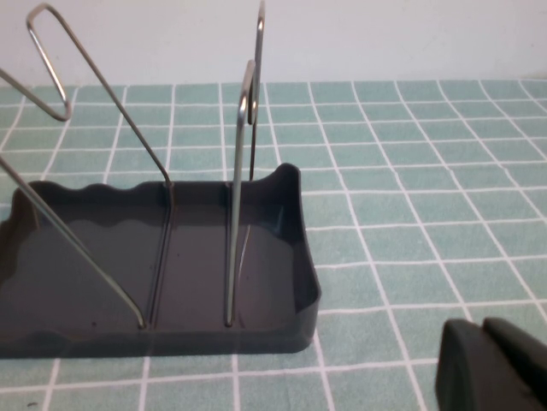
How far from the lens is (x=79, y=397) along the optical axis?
1.030 feet

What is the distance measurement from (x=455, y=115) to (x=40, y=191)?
0.48m

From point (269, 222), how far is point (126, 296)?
5.51 inches

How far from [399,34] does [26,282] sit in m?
0.51

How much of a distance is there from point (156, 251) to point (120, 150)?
0.15 metres

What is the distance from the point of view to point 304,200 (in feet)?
1.58

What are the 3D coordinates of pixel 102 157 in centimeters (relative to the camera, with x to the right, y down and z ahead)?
(-16.5, -5.7, 50.9)

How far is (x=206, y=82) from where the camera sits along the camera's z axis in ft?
2.11

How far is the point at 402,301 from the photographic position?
15.58 inches

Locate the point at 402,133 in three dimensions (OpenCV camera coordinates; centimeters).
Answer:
(14.9, -9.6, 59.6)

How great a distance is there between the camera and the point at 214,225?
1.458 feet

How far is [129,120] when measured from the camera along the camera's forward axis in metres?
0.56

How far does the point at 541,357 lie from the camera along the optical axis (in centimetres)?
9.6

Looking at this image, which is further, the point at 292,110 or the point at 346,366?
the point at 292,110

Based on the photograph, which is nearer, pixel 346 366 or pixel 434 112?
pixel 346 366

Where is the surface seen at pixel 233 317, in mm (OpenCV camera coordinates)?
(-27, 71, 366)

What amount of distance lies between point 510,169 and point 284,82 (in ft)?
0.95

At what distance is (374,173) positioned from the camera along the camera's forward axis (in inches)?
20.79

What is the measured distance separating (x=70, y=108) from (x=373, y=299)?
385mm

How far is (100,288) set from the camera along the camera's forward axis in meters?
0.38

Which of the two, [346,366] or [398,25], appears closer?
[346,366]
